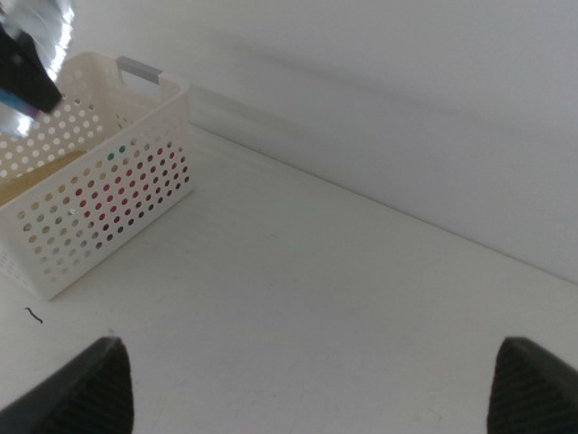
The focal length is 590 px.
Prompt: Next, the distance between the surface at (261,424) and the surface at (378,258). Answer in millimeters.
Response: 226

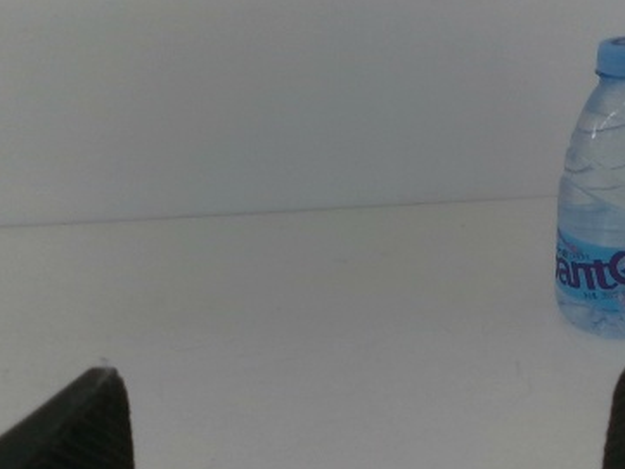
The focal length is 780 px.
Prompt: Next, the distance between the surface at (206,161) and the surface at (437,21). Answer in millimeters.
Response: 210

